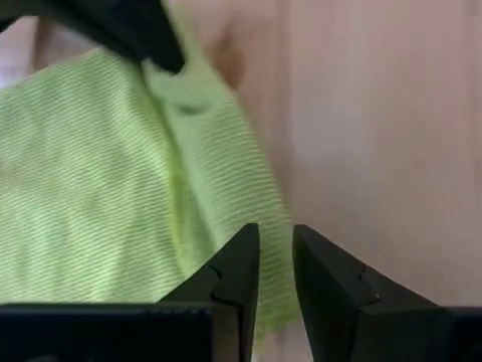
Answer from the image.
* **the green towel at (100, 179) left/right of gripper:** left
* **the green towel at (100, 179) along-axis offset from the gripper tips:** 5.0 centimetres
